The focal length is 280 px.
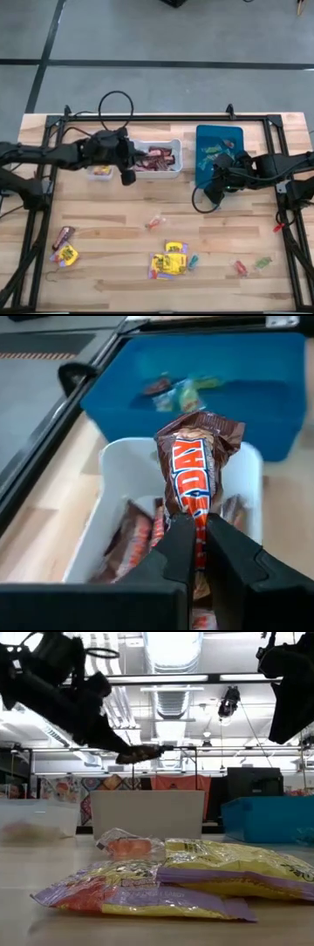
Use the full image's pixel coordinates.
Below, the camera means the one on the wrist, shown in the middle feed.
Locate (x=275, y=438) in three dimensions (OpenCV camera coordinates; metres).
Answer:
(0.123, -0.036, 0.287)

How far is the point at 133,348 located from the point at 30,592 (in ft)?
1.524

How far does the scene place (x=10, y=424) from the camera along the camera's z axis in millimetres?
2078

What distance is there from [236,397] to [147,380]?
0.153m

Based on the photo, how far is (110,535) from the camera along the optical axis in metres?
0.266

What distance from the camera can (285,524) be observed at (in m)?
0.263

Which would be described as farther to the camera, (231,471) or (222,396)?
(222,396)

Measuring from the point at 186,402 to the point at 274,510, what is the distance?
0.196m

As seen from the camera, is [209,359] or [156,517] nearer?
[156,517]

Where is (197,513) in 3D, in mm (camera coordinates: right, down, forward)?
(15, 15, 101)

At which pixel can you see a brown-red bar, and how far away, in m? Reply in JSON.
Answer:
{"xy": [195, 465], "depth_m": 0.112}

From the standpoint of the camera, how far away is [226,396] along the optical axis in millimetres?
408

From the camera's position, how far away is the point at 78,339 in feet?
9.509

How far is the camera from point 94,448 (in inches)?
15.40

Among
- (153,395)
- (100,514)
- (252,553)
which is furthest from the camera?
(153,395)

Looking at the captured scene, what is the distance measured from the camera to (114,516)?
273 mm

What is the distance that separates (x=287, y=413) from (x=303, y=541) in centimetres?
18.5

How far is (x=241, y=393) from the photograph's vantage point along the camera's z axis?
408 millimetres
